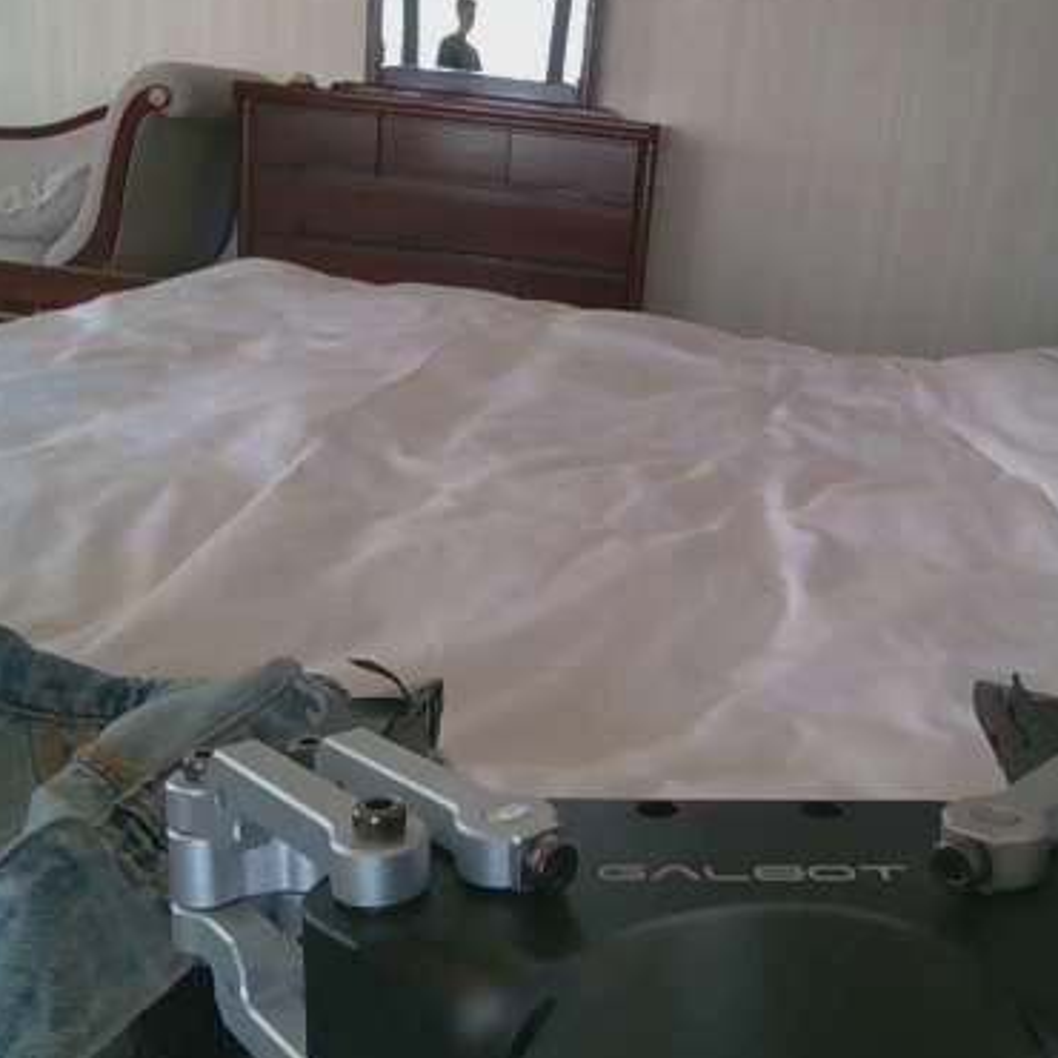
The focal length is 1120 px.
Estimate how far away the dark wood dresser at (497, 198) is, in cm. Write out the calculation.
Actual span ≈ 113.1 cm
Edges: (241, 172), (648, 214)
Span in the image = sqrt((648 - 241)^2 + (214 - 172)^2) = 409 px
Distance = focal length * actual span / span in the image = 1120 * 113.1 / 409 = 309.7 cm
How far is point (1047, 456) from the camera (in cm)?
102.6
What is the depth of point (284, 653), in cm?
59.2
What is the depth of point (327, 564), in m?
0.689
